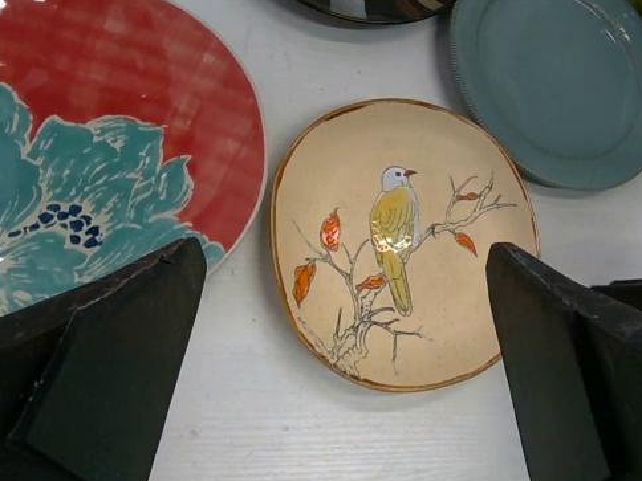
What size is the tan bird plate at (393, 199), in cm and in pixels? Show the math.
Real span ≈ 19.5 cm
Edges: (404, 101), (404, 390)
Span in pixels = 390 - 101 = 289 px
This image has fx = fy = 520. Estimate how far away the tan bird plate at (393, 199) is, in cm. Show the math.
Depth = focal length · real span / span in pixels = 520 · 19.5 / 289 = 35.1 cm
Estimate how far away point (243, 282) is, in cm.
33.2
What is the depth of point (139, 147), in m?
0.321
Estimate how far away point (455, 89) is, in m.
0.418
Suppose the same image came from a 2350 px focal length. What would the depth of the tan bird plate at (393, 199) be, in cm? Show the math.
Depth = focal length · real span / span in pixels = 2350 · 19.5 / 289 = 158.6 cm
